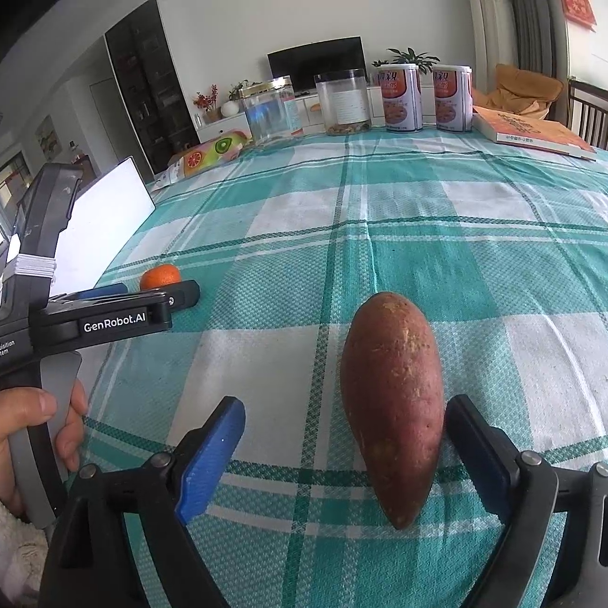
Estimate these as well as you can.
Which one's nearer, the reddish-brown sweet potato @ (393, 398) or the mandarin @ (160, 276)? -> The reddish-brown sweet potato
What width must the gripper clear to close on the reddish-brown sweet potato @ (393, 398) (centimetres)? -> 3.5 cm
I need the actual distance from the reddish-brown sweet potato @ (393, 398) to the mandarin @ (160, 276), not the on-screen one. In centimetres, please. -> 18.8 cm
